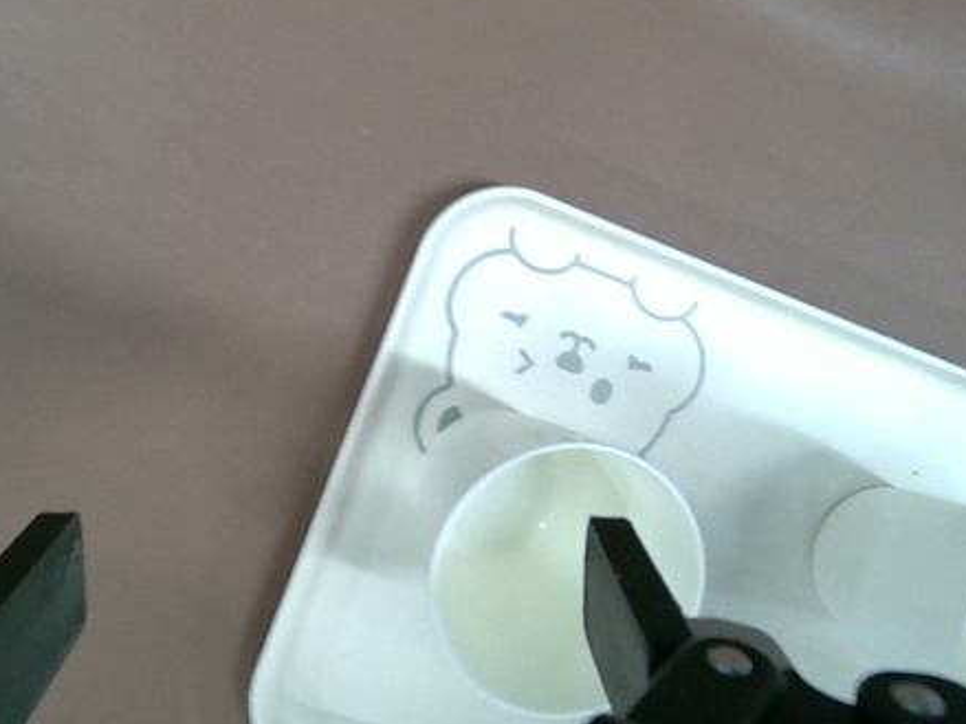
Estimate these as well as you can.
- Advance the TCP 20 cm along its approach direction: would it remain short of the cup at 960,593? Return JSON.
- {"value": false}
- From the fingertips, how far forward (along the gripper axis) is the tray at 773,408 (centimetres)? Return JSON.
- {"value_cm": 15.8}
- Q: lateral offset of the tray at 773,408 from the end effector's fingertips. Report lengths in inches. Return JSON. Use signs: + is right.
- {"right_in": 6.2}
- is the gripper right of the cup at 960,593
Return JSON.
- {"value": false}
